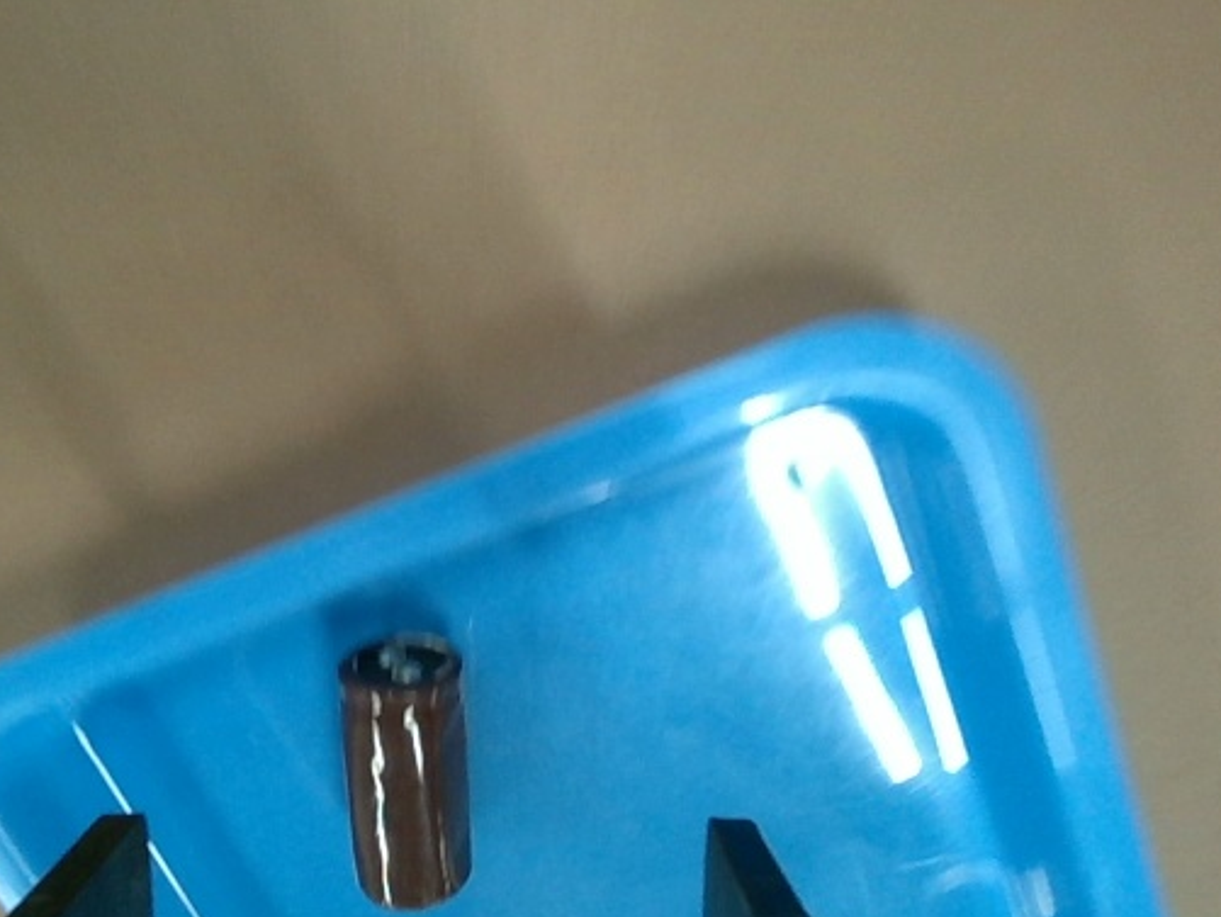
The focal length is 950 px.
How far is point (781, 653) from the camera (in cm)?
22.9
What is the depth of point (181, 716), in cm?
24.5
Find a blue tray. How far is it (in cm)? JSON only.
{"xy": [774, 594], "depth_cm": 22.4}
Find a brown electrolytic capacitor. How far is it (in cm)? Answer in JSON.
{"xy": [407, 735], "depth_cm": 20.1}
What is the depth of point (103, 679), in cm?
21.1
